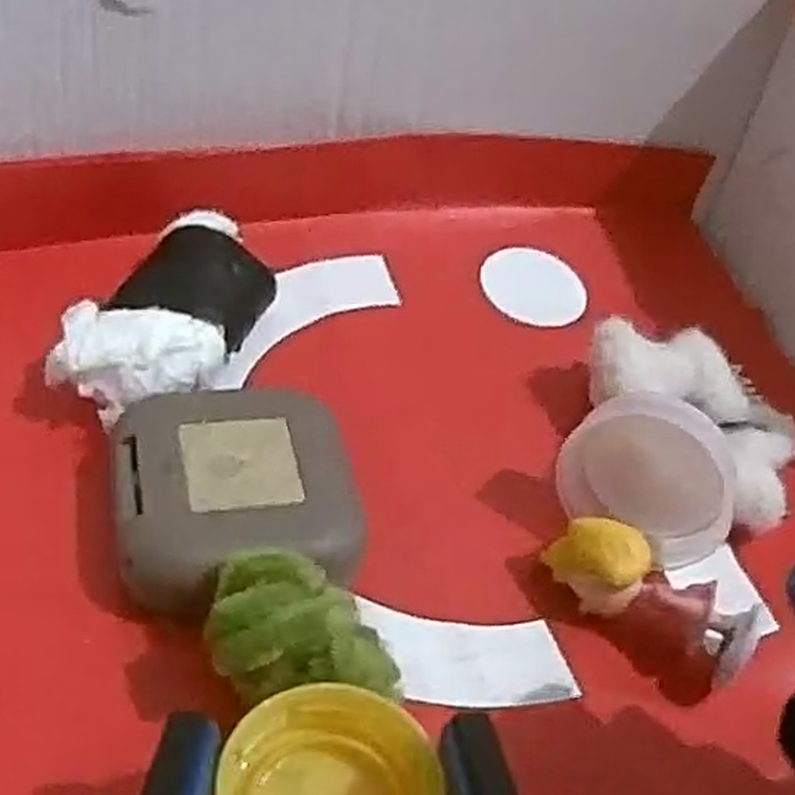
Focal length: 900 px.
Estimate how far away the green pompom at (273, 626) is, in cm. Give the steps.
Physical size ≈ 2.6 cm
Edge pixels: (205, 629), (361, 623)
Apparent size = √((361 − 205)² + (629 − 623)²) = 156 px
Depth = focal length × physical size ÷ apparent size = 900 × 2.6 ÷ 156 = 15.0 cm
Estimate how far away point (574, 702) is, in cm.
17.3
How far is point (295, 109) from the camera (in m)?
0.227
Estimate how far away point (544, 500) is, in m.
0.206
